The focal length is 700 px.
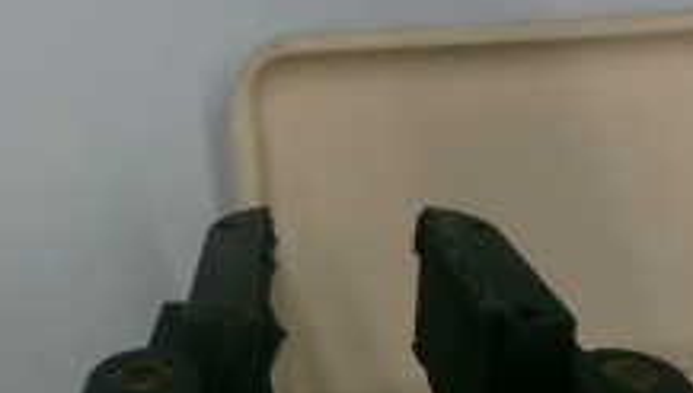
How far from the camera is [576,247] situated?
0.520ft

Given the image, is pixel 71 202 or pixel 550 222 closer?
pixel 71 202

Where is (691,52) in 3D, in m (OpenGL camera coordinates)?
(0.079, 0.033, -0.168)

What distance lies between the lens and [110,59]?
0.463ft

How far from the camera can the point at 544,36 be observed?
159mm

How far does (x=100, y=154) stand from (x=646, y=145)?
0.121 m

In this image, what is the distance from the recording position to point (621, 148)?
163 mm

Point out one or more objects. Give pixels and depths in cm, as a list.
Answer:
- case (586, 161): 16.1 cm

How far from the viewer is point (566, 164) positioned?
0.160 metres

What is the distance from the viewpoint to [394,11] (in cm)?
15.4

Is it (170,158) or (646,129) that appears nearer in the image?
(170,158)

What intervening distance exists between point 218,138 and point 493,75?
0.062 meters

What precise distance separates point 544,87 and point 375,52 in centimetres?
3.9

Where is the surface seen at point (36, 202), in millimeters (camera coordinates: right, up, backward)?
(-63, -1, -136)

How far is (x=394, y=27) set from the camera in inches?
6.07

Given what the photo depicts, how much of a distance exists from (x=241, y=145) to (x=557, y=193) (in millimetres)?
71

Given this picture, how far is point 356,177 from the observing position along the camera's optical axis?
0.491 ft
